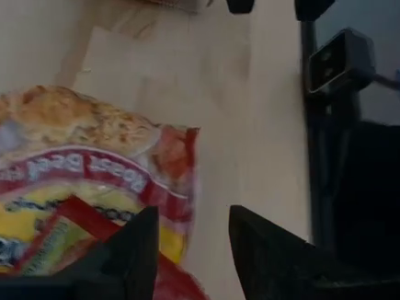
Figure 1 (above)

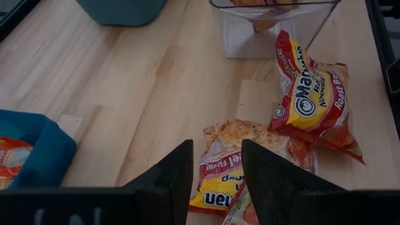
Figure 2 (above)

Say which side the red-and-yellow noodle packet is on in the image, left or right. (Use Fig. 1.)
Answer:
left
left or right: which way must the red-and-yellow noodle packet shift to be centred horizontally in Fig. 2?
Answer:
left
